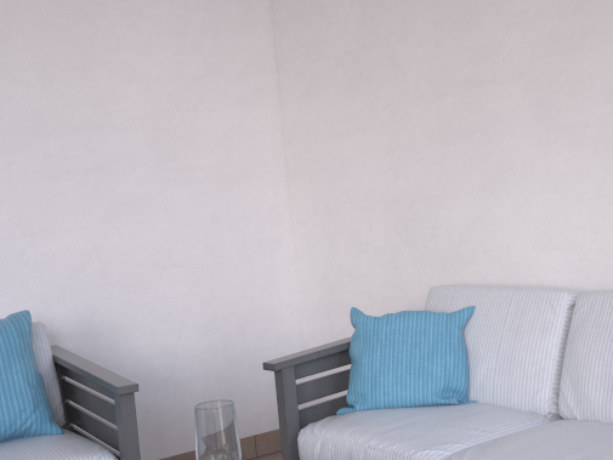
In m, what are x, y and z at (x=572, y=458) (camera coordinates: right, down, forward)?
(0.67, 0.58, 2.72)

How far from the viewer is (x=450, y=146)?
3.92 meters

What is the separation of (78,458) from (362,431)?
88 centimetres

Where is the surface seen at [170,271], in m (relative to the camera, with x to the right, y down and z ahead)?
(-0.56, 0.17, 4.45)

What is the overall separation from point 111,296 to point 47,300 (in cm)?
26

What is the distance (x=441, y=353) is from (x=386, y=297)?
2.72 ft

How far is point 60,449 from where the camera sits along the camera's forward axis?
3394 millimetres

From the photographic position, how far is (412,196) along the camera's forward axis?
4.13m

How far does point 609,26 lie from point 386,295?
1485mm

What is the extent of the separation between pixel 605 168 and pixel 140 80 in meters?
1.96

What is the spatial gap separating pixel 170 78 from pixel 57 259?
0.89 metres

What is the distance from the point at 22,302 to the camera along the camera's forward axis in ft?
13.4

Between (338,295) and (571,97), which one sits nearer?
(571,97)

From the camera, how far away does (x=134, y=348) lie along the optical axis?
4.35 m

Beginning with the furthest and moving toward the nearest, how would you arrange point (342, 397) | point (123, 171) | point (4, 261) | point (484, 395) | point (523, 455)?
point (123, 171) > point (4, 261) > point (342, 397) > point (484, 395) > point (523, 455)

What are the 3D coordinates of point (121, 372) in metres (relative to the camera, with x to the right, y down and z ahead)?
(-0.74, 0.57, 4.32)

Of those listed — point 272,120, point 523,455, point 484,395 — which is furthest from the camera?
point 272,120

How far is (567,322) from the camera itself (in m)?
3.31

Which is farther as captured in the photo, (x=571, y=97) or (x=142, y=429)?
(x=142, y=429)

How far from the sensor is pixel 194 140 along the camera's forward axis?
4530 mm

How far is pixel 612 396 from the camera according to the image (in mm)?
3044

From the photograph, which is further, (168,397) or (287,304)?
(287,304)

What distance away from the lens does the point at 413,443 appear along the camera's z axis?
3.08 metres
